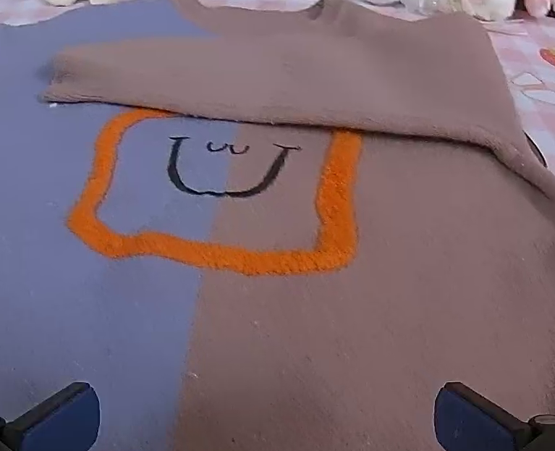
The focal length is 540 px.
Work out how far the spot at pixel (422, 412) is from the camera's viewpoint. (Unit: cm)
17.7
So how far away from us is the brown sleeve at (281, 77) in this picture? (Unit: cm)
32.5
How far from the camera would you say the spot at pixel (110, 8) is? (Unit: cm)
39.9
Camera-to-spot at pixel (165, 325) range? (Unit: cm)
19.9
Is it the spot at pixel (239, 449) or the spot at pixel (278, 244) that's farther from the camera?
spot at pixel (278, 244)
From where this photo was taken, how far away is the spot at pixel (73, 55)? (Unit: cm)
32.4
